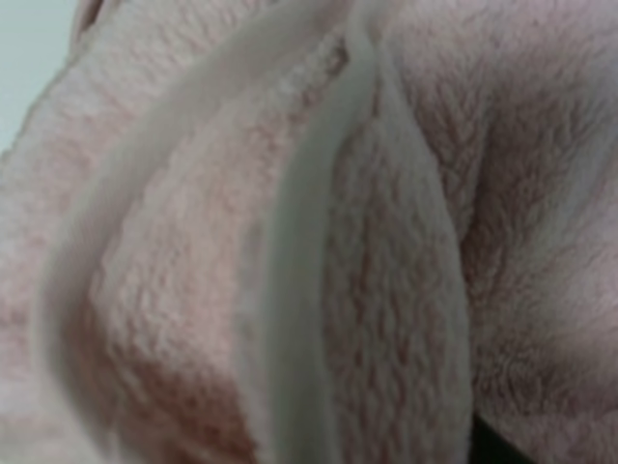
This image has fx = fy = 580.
depth from camera for the point at 478,445
Give it in cm.
8.2 centimeters

depth from camera for the point at 55,36
Give it in cm.
14.5 centimeters

depth from camera for the point at 38,57
Give it in cm.
14.3 centimeters

depth from camera for the point at 526,440
Give it in cm.
14.6 centimeters

depth from camera for the point at 15,95
Give it in cm.
14.1 centimeters

depth from camera for the point at 23,83
Give it in cm.
14.1 centimeters

Tell me the distance from the viewpoint to the point at 9,93. Give it in cm.
14.0 centimeters

How distant is the point at 478,445 from the point at 55,36 in cm?
13.2 centimeters

